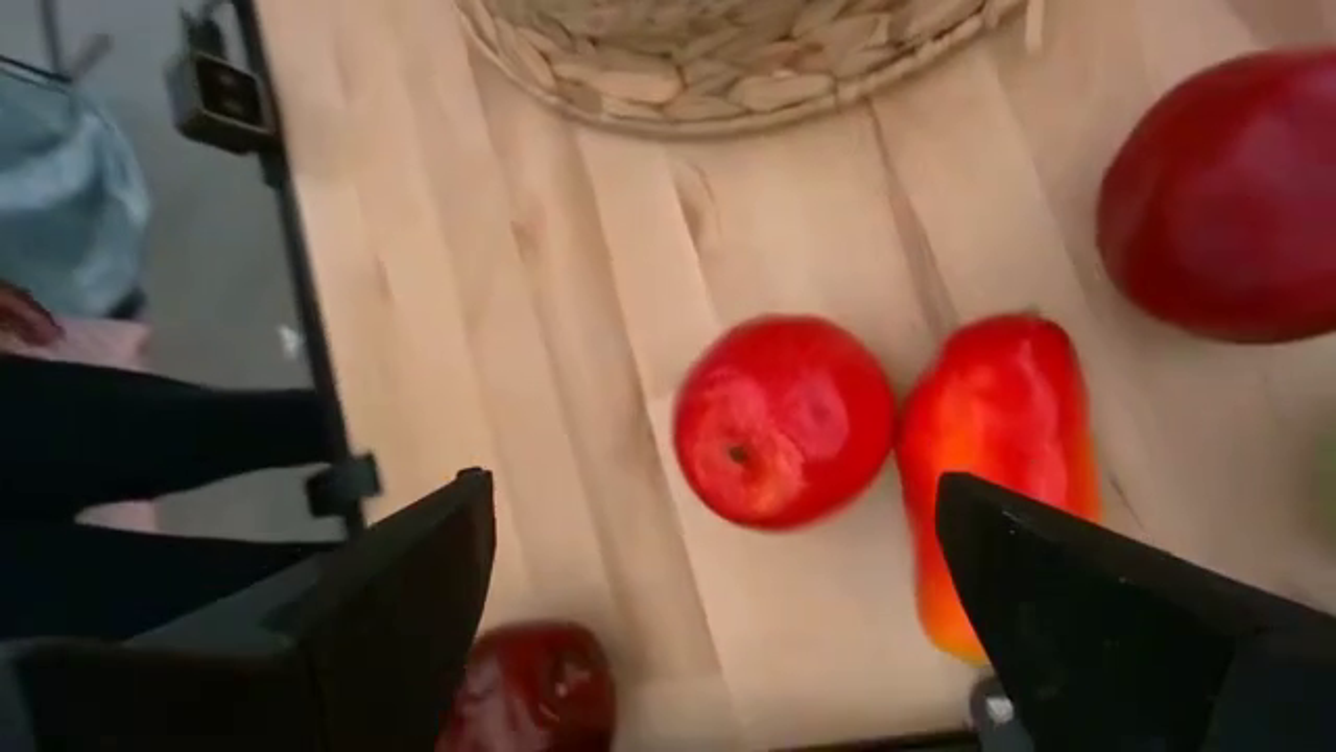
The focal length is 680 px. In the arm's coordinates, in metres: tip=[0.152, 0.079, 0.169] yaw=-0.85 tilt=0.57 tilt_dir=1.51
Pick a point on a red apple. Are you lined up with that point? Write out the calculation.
Red apple: pixel (785, 400)
Spot straight below the gripper: (848, 448)
Offset right in the image ~ -0.019 m
Offset up in the image ~ 0.016 m
Image right, in the arm's axes = (cos(yaw), sin(yaw)) = (cos(-0.85), sin(-0.85)) = (0.660, -0.751)
Image up, in the arm's axes = (-sin(yaw), cos(yaw)) = (0.751, 0.660)
Move = offset right * image right + offset up * image up = -0.019 * (0.660, -0.751) + 0.016 * (0.751, 0.660) = (-0.001, 0.025) m
Goal = tip + move = (0.152, 0.079) + (-0.001, 0.025) = (0.151, 0.104) m
Distance to move = sqrt((-0.001)**2 + 0.025**2) = 0.025 m
Lined up (within 0.02 m)? 0.025 >= 0.02, so no
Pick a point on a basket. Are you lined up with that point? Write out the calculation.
Basket: pixel (652, 65)
Spot straight below the gripper: (848, 448)
Offset right in the image ~ -0.092 m
Offset up in the image ~ 0.166 m
Image right, in the arm's axes = (cos(yaw), sin(yaw)) = (cos(-0.85), sin(-0.85)) = (0.660, -0.751)
Image up, in the arm's axes = (-sin(yaw), cos(yaw)) = (0.751, 0.660)
Move = offset right * image right + offset up * image up = -0.092 * (0.660, -0.751) + 0.166 * (0.751, 0.660) = (0.064, 0.179) m
Goal = tip + move = (0.152, 0.079) + (0.064, 0.179) = (0.216, 0.258) m
Distance to move = sqrt(0.064**2 + 0.179**2) = 0.190 m
Lined up (within 0.02 m)? 0.190 >= 0.02, so no
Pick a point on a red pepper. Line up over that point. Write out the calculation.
Red pepper: pixel (535, 700)
Spot straight below the gripper: (848, 448)
Offset right in the image ~ -0.125 m
Offset up in the image ~ -0.106 m
Image right, in the arm's axes = (cos(yaw), sin(yaw)) = (cos(-0.85), sin(-0.85)) = (0.660, -0.751)
Image up, in the arm's axes = (-sin(yaw), cos(yaw)) = (0.751, 0.660)
Move = offset right * image right + offset up * image up = -0.125 * (0.660, -0.751) + (-0.106) * (0.751, 0.660) = (-0.162, 0.024) m
Goal = tip + move = (0.152, 0.079) + (-0.162, 0.024) = (-0.010, 0.103) m
Distance to move = sqrt((-0.162)**2 + 0.024**2) = 0.164 m
Lined up already (within 0.02 m)? 0.164 >= 0.02, so no
